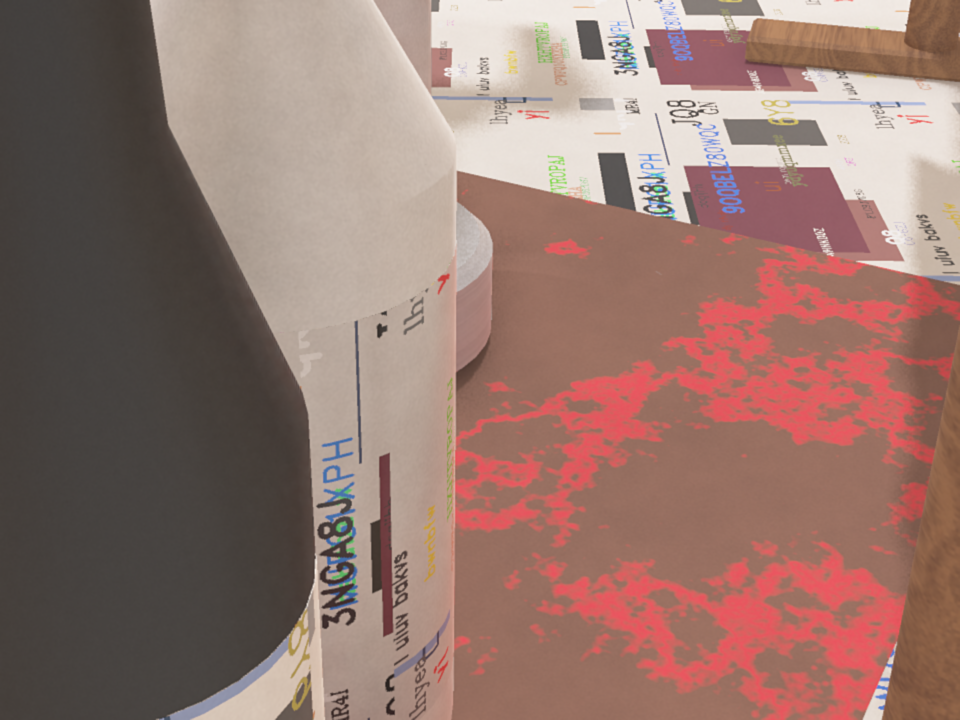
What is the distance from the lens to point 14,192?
0.16m

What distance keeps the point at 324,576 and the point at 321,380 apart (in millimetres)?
43

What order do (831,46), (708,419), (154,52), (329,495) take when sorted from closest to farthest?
(154,52) → (329,495) → (708,419) → (831,46)

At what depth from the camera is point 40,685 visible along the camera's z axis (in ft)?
0.58

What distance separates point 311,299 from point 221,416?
84mm

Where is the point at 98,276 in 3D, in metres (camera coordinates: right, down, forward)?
(-0.041, -0.009, 0.166)

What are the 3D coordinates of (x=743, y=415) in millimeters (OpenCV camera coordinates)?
(77, 16, 454)

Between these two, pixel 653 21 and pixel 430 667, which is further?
pixel 653 21

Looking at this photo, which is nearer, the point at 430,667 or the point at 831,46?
the point at 430,667

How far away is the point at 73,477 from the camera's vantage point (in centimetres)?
16.8

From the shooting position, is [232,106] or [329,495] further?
[329,495]

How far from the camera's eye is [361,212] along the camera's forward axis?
0.26m

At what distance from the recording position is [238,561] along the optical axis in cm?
18.2

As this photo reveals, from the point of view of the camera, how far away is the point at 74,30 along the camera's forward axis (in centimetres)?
15.6

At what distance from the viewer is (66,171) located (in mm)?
162

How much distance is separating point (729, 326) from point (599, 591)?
0.14m

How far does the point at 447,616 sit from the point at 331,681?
3.3cm

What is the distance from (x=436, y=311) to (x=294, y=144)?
4.5 cm

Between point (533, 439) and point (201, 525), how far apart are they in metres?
0.27

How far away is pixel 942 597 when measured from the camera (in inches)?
9.55

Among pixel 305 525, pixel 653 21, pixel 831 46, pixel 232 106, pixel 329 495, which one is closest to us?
pixel 305 525

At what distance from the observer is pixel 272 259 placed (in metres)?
0.25

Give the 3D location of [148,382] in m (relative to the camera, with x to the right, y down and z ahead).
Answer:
(-0.036, 0.002, 0.170)
